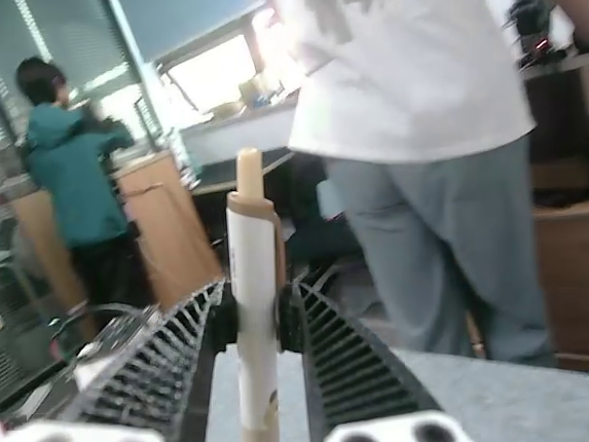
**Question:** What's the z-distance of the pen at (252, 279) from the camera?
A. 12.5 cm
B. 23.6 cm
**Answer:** A

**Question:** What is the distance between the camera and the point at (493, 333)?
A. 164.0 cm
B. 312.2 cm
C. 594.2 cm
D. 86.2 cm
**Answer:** D

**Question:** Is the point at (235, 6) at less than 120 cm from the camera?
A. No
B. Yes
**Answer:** A

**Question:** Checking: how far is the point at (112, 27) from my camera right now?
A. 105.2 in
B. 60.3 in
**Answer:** A

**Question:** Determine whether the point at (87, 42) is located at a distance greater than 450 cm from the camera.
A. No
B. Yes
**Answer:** A

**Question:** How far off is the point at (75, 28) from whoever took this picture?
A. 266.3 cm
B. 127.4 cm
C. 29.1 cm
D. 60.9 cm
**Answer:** A

